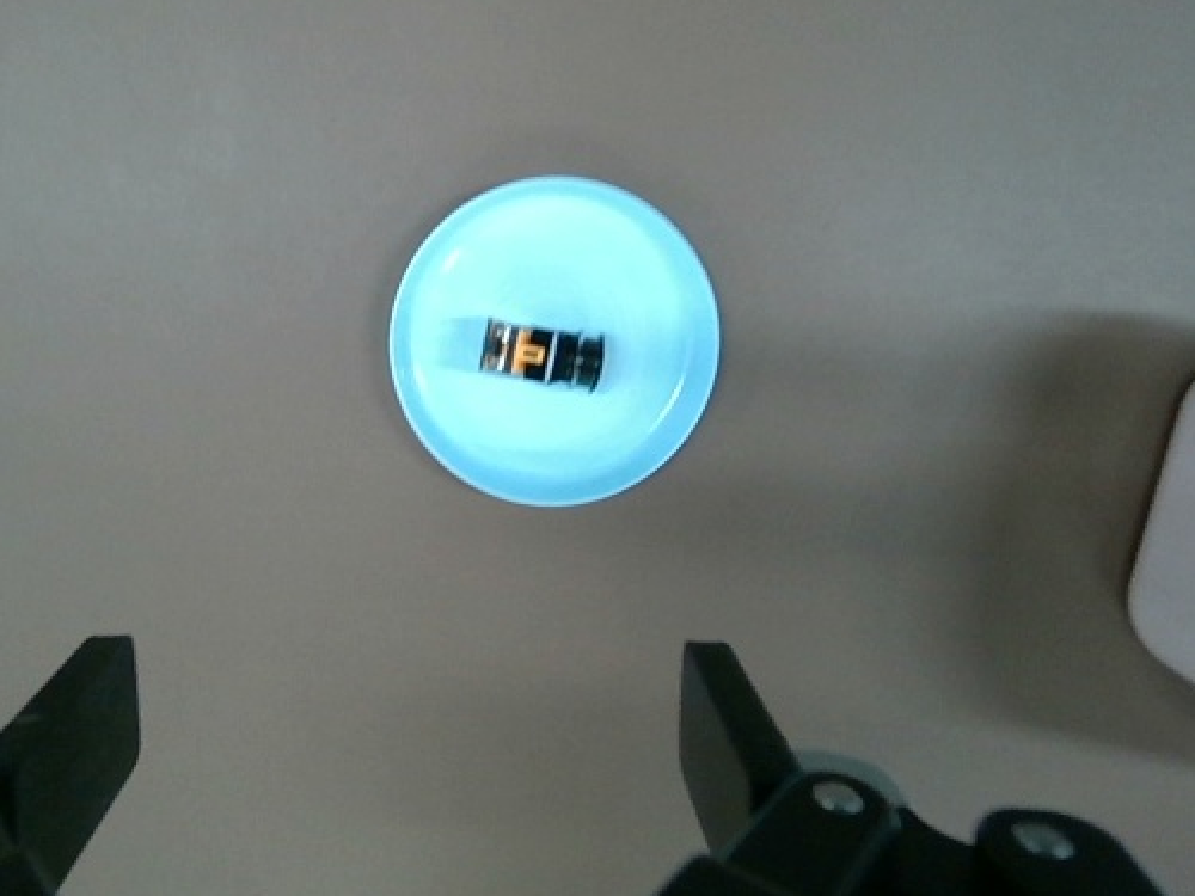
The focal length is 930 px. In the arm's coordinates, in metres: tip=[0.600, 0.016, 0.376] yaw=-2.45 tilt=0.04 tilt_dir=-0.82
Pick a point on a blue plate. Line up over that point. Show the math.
Blue plate: at (567, 254)
Going straight down, the gripper lands at: (451, 417)
Gap right in the image: about 0.069 m
Gap up in the image: about 0.094 m
Image right, in the arm's axes = (cos(yaw), sin(yaw)) = (cos(-2.45), sin(-2.45)) = (-0.770, -0.638)
Image up, in the arm's axes = (-sin(yaw), cos(yaw)) = (0.638, -0.770)
Move = gap right * image right + gap up * image up = 0.069 * (-0.770, -0.638) + 0.094 * (0.638, -0.770) = (0.007, -0.116) m
Goal = tip + move = (0.600, 0.016) + (0.007, -0.116) = (0.607, -0.100) m
Distance to move = sqrt(0.007^2 + (-0.116)^2) = 0.116 m
Lined up to begin with (within 0.02 m)? 0.116 >= 0.02, so no
